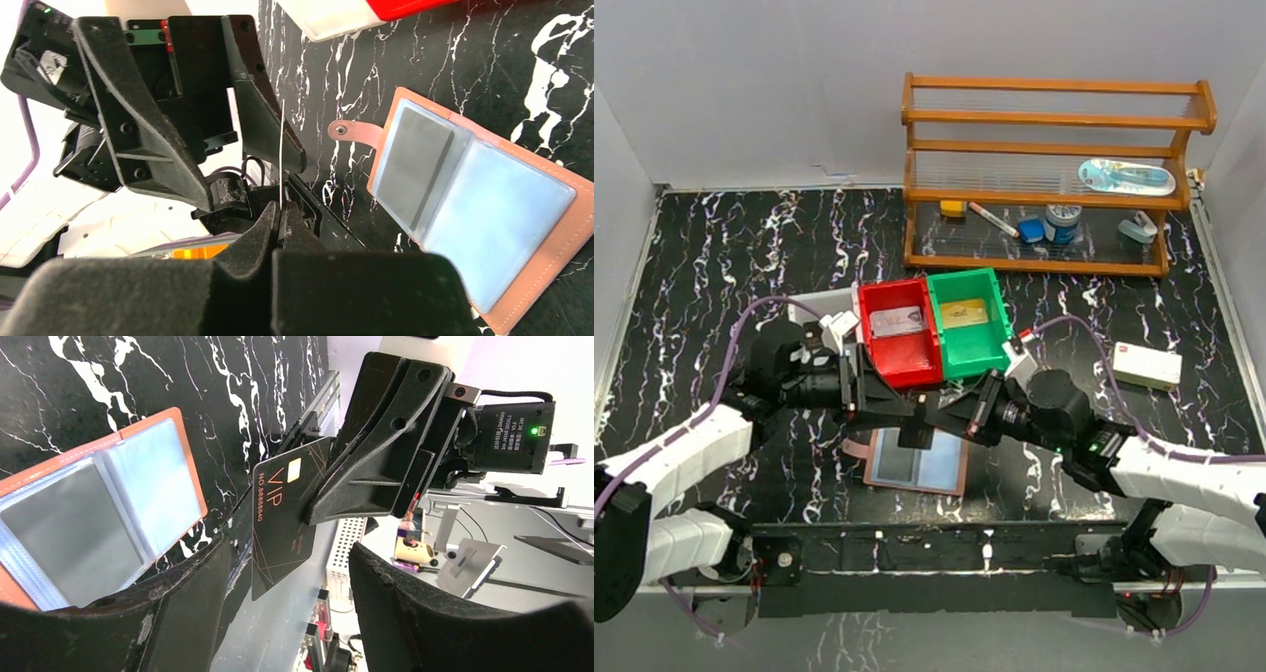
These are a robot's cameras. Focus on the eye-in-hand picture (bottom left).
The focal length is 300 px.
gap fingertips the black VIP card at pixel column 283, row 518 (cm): 1.3
